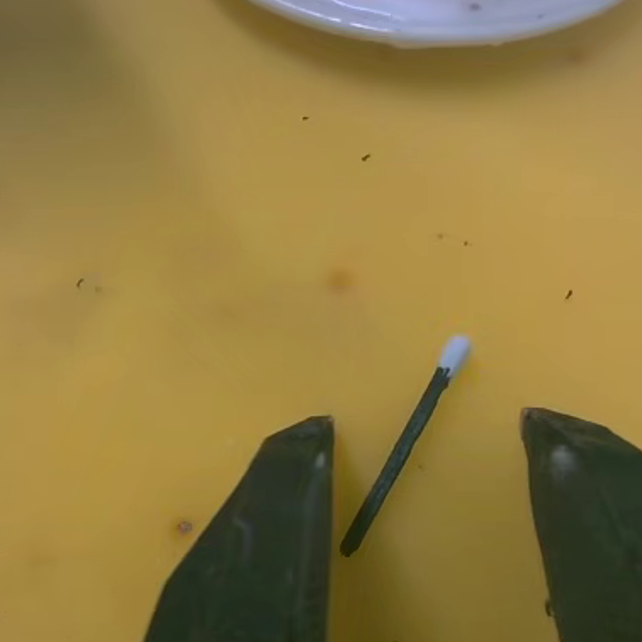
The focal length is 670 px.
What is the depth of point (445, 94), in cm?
14.2
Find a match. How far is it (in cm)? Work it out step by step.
Pixel: (406, 444)
Edges: (348, 555), (464, 336)
Span in pixels = √((464 - 348)² + (555 - 336)²) = 248 px
Actual span ≈ 4.2 cm
Distance from the camera = focal length · actual span / span in pixels = 670 · 4.2 / 248 = 11.3 cm
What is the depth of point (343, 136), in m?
0.135
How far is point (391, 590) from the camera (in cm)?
9.7
